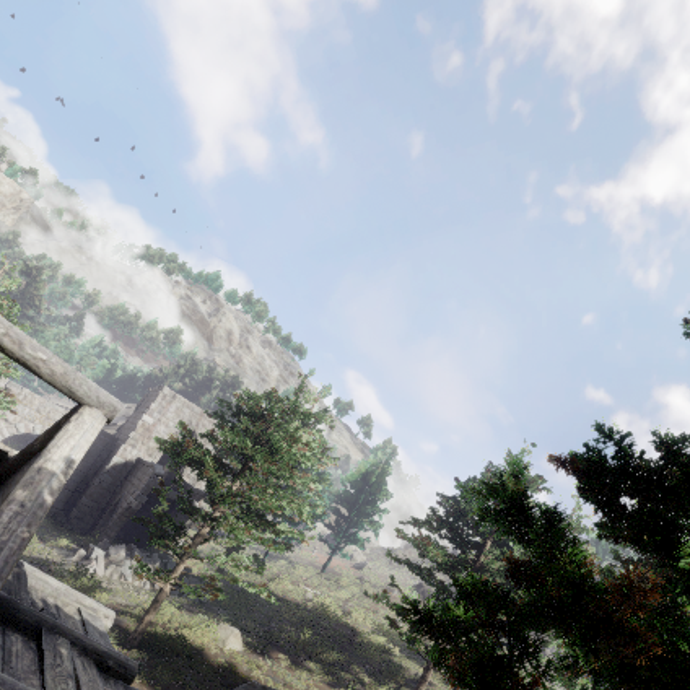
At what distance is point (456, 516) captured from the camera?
2085cm

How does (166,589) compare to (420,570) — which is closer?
(166,589)

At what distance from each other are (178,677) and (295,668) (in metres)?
6.61

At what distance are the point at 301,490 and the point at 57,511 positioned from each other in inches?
637

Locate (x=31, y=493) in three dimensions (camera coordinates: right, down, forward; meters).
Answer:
(-3.89, 1.93, 6.81)

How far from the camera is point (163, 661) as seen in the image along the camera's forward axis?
14818mm

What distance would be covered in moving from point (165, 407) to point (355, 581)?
23.0 m

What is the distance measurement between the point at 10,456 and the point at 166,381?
6246 centimetres

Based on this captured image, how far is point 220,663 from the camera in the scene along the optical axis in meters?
16.8

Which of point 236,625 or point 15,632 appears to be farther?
point 236,625

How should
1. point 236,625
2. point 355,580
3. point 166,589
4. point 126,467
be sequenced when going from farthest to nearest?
point 355,580 > point 126,467 > point 236,625 > point 166,589

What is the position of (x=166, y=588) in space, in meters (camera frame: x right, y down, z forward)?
(-5.49, 7.65, 16.00)

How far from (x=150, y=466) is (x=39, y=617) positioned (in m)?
23.6

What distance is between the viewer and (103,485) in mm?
31888

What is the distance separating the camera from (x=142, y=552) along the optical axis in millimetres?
25653

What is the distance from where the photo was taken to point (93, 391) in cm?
927

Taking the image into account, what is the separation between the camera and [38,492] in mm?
6892

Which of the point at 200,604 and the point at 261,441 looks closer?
the point at 261,441

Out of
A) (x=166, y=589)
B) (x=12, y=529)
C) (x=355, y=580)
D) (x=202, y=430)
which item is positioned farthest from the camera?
(x=355, y=580)

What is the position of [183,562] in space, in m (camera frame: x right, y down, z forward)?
(-5.08, 6.98, 16.36)

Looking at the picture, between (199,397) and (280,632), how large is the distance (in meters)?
50.7

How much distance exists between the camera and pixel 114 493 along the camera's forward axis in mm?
31694

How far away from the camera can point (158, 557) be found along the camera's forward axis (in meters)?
24.9
